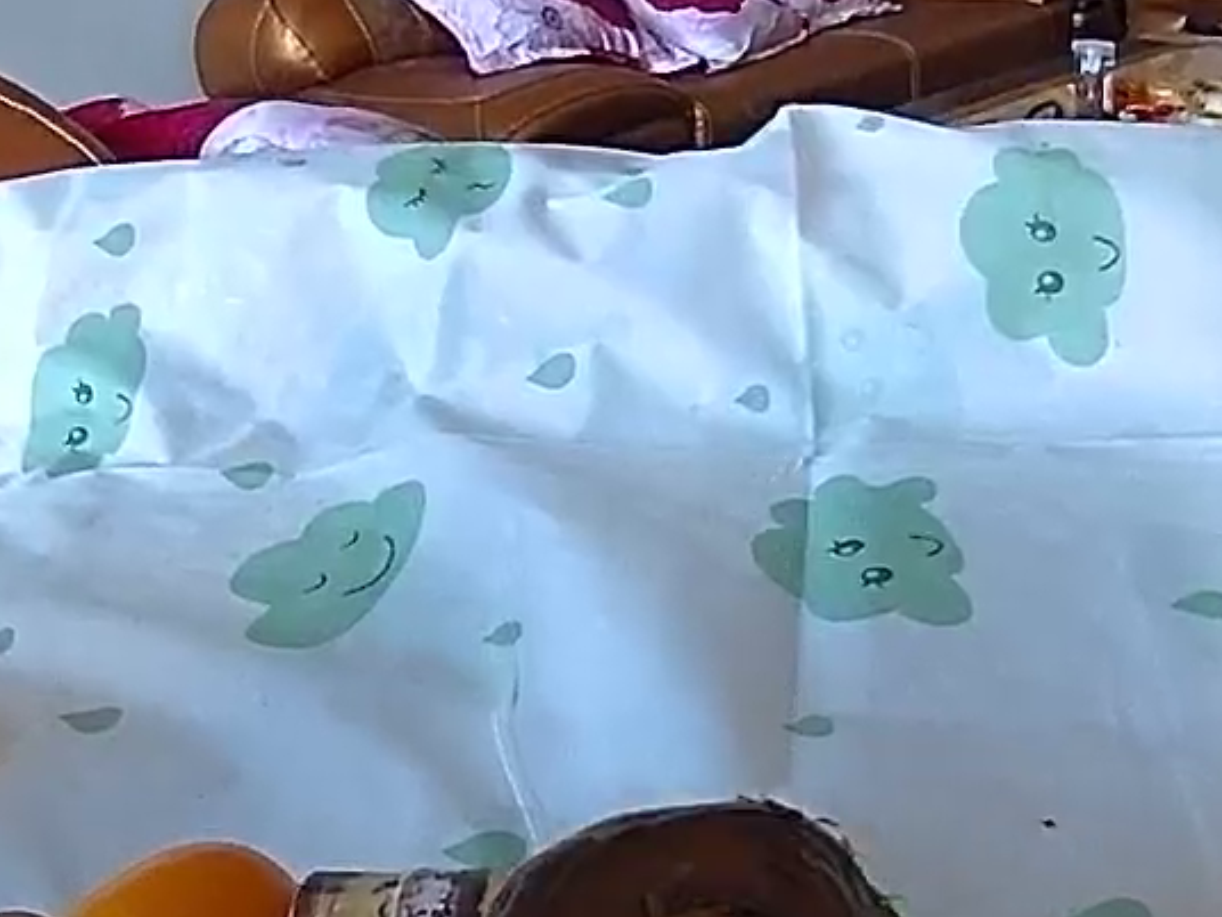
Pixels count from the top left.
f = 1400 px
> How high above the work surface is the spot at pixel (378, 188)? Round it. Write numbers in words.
Six centimetres.
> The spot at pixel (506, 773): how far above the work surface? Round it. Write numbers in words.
Zero centimetres.
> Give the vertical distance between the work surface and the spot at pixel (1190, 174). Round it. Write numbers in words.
Six centimetres.
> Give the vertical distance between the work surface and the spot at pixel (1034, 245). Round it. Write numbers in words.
Four centimetres.
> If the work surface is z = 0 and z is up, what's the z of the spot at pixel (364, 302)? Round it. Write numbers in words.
Three centimetres.
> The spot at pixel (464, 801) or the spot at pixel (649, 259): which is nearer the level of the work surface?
The spot at pixel (464, 801).
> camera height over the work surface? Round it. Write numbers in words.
Sixteen centimetres.
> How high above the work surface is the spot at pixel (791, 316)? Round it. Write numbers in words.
Two centimetres.
